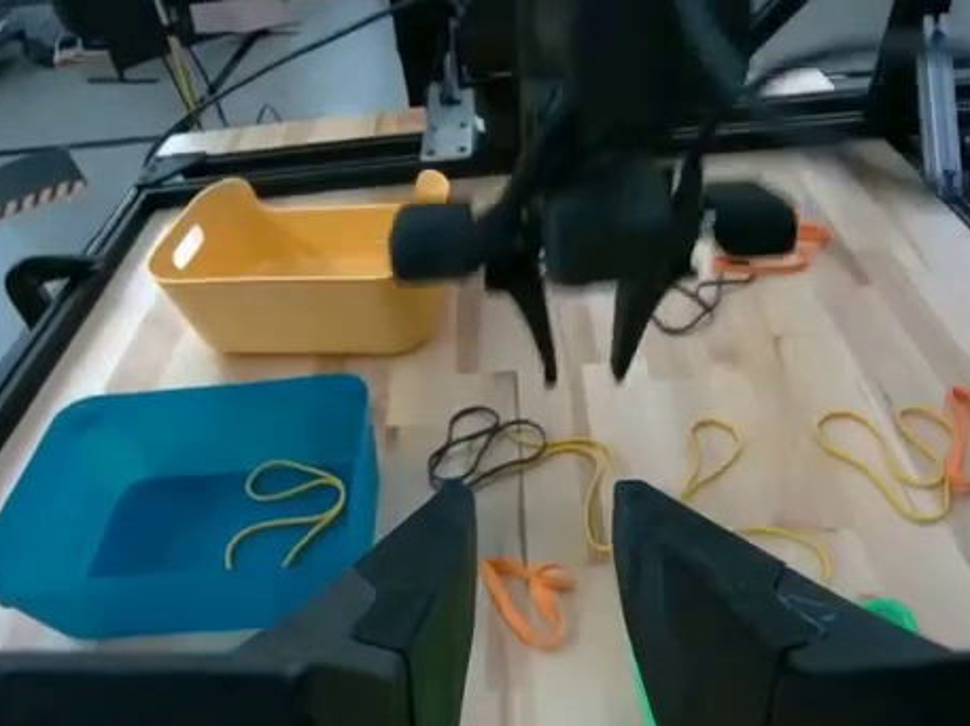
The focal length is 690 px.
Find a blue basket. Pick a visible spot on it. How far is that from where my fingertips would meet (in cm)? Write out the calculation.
Where the fingertips would meet: at (547, 509), depth ≈ 11.0 cm
Blue basket: at (54, 531), depth ≈ 37.4 cm
Ahead = object depth − fingertip depth = 37.4 − 11.0 = 26.4 cm
Right of the fingertips ≈ -24.5 cm
Down from the fingertips ≈ 5.9 cm
Total distance = √(ahead² + right² + down²) = √(26.4² + (-24.5)² + 5.9²) = 36.5 cm
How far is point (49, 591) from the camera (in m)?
0.32
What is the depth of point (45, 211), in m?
2.56
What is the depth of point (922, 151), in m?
0.59
